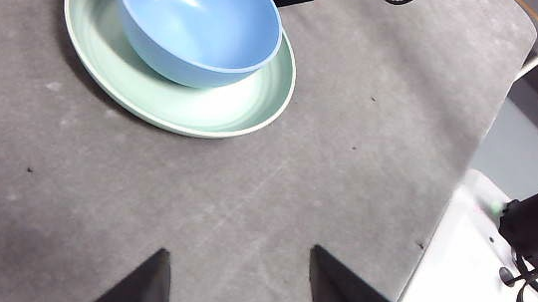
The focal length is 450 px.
1. does the tool need to go right to center on the blue bowl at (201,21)
(A) Yes
(B) No
B
2. Please report the distance between the fingertips and the green plate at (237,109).
(A) 0.466 m
(B) 0.276 m
B
3. Question for the scene: gripper goes 0.2 m ahead in its facing direction — is the blue bowl still beyond it?
(A) Yes
(B) No
A
